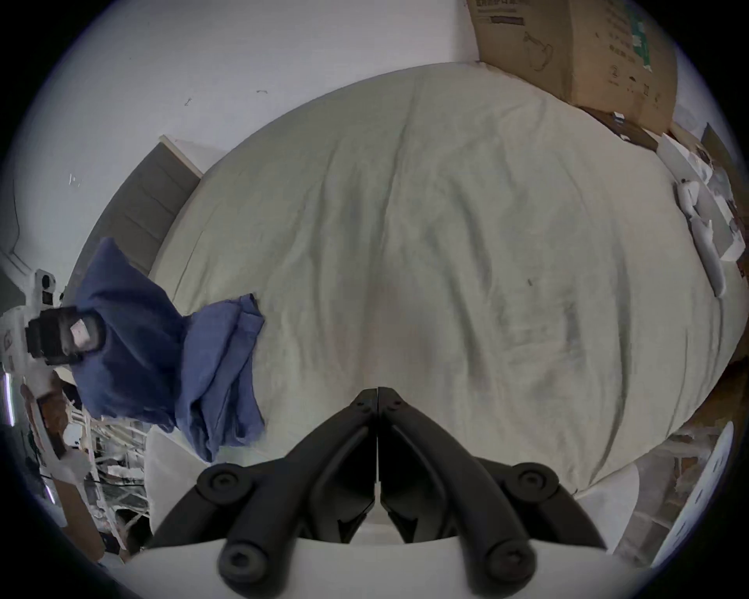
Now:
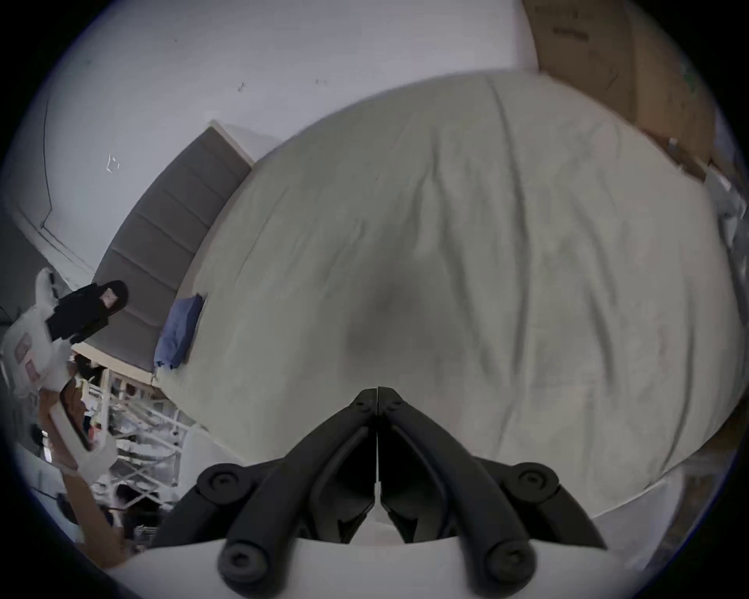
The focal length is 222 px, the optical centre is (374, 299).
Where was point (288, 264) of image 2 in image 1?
[211, 275]
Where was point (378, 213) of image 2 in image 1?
[275, 221]
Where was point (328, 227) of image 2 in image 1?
[240, 238]
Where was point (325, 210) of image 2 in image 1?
[241, 222]
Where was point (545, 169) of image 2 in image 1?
[434, 154]
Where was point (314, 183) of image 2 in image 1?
[239, 196]
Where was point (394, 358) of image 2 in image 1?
[271, 349]
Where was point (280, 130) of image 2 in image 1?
[225, 140]
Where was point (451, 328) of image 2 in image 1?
[312, 320]
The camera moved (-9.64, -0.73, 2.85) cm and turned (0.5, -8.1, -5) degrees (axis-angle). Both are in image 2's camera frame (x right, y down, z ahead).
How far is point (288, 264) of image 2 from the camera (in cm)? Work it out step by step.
In image 1: (211, 275)
Lens distortion: too large to triangulate
Depth ≈ 32.1 cm
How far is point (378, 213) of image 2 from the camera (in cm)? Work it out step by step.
In image 1: (275, 221)
Lens distortion: too large to triangulate
Depth ≈ 28.2 cm
